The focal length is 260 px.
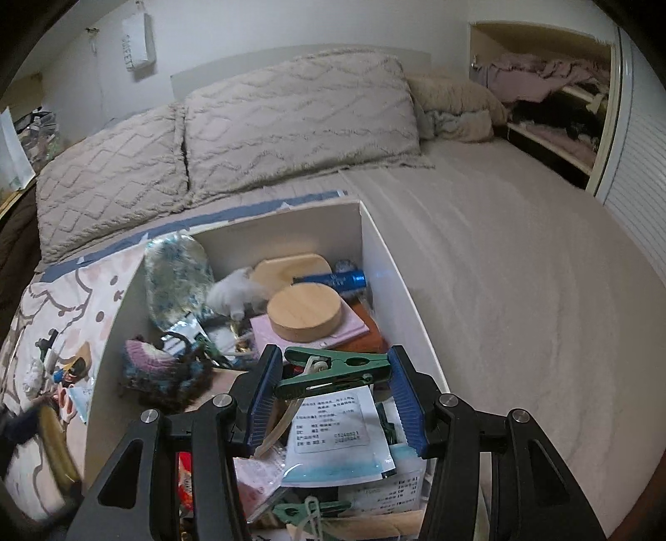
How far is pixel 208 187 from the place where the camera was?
57.6 centimetres

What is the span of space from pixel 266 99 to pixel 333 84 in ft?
0.61

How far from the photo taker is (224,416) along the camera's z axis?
2.69 inches

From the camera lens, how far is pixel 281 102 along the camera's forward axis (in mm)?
543

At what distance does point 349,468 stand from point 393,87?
826 millimetres

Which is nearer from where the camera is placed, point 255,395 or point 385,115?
point 255,395

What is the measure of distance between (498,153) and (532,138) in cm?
25.2

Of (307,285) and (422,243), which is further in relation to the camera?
(422,243)

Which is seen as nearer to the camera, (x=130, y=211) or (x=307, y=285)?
(x=307, y=285)

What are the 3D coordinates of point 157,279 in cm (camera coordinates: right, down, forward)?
(-19.0, -0.7, 22.6)

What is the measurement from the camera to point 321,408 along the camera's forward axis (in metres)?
0.17

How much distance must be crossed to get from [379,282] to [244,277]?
132 millimetres

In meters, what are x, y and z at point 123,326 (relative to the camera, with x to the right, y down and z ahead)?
(-0.206, 0.039, 0.184)

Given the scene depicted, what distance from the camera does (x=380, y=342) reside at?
22.1cm

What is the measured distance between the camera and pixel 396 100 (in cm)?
57.6

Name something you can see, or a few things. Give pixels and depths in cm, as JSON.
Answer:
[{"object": "green clothespin", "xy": [333, 372], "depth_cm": 10.6}]

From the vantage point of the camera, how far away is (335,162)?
1.966 ft

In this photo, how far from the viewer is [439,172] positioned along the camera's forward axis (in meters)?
0.60
